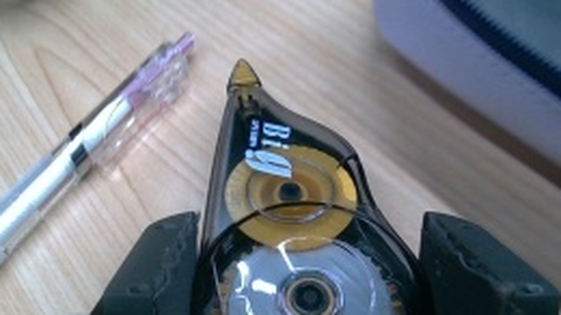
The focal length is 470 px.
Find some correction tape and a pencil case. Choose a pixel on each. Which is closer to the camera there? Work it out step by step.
Correction tape: pixel (313, 311), depth ≈ 8.6 cm
Pencil case: pixel (559, 42), depth ≈ 15.5 cm
Depths: 8.6 < 15.5
Answer: correction tape
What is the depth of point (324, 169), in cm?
10.2
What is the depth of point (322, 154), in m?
0.106
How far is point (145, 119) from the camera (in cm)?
15.3
